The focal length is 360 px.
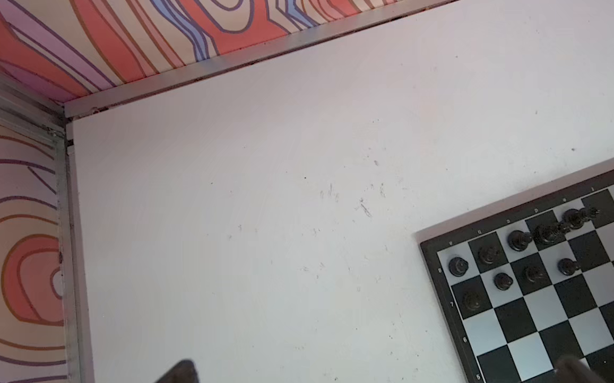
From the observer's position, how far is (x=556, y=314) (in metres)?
0.307

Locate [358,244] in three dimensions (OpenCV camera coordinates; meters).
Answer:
(0.058, 0.053, 0.379)

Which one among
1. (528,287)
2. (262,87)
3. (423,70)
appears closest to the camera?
(528,287)

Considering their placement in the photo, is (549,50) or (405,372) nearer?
(405,372)

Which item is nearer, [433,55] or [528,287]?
[528,287]

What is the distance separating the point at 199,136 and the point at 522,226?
1.228 feet

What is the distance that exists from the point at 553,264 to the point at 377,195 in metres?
0.190

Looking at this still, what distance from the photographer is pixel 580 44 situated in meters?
0.376

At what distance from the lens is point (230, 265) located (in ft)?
1.329

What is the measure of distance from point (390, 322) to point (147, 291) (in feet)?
0.847

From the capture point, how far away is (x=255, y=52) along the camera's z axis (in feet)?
1.573

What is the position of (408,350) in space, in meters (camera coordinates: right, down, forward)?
(0.103, 0.148, 0.345)

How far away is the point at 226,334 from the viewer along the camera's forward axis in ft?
1.277

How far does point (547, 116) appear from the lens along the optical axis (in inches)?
14.39

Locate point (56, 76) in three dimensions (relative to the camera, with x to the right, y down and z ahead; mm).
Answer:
(-287, -128, 479)

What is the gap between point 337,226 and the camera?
389mm

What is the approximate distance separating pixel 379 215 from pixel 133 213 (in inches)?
10.85

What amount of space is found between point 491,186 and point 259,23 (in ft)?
1.094

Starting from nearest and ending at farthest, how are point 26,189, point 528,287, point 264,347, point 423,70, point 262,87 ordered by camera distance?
point 528,287 → point 264,347 → point 423,70 → point 262,87 → point 26,189

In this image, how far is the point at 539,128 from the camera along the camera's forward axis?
1.196 feet

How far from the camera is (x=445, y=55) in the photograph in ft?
1.343

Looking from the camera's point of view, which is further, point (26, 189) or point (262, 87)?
point (26, 189)

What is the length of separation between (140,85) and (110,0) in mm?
114
